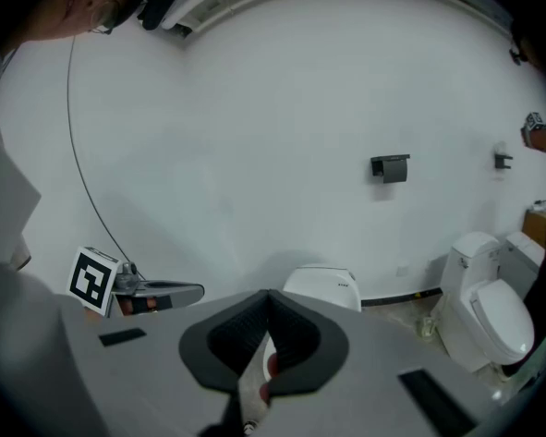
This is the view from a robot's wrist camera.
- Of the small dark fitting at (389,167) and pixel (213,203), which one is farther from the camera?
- My answer is pixel (213,203).
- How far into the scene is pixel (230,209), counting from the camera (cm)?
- 98.1 cm from the camera.
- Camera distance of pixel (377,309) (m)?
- Pixel (377,309) sits about 0.842 m away.
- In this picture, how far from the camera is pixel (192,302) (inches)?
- 6.6 in, roughly.
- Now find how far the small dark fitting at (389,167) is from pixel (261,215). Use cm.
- roughly 76.7 cm
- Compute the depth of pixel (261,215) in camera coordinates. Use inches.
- It's about 36.3 in away.
